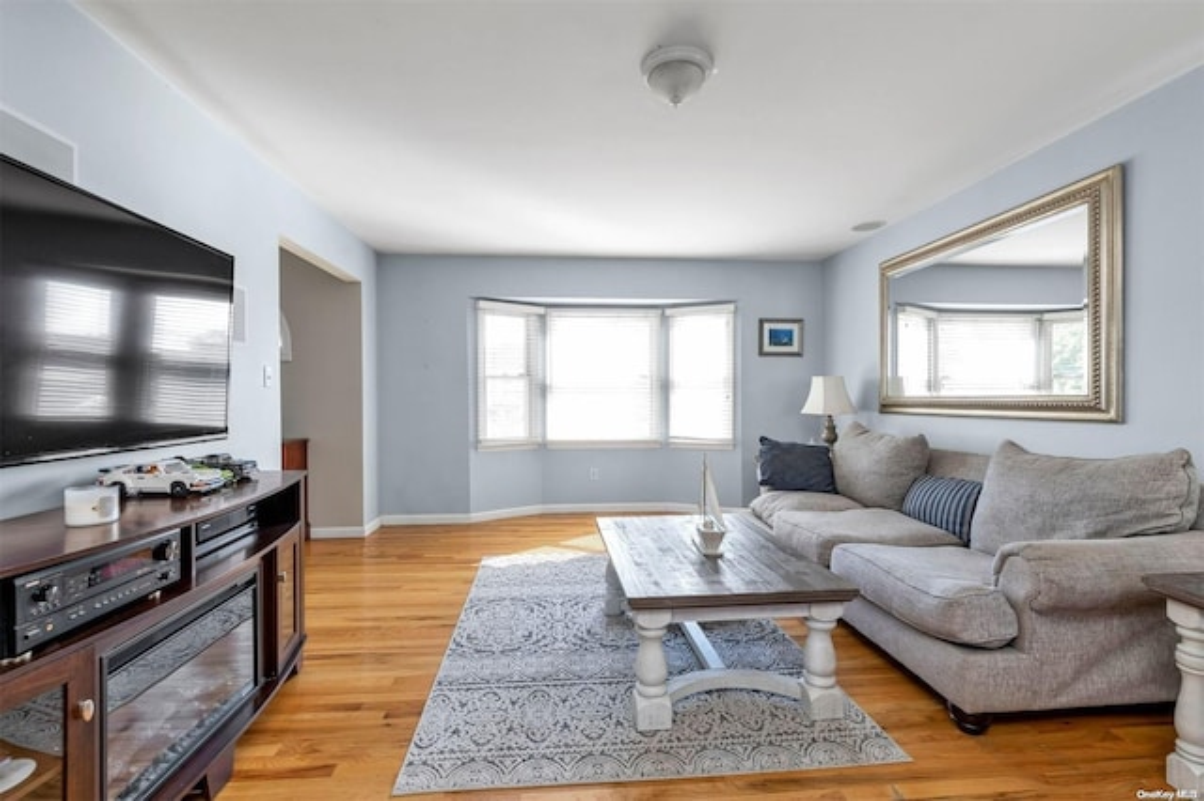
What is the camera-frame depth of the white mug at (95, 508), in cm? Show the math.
Opposite edges: (63, 505), (120, 505)
Real span parallel to the image plane ≈ 15.0 cm
Span in pixels = 120 − 63 = 57 px
Focal length ≈ 540 px
Distance = focal length × real span ÷ span in pixels = 540 × 15.0 ÷ 57 = 142.1 cm
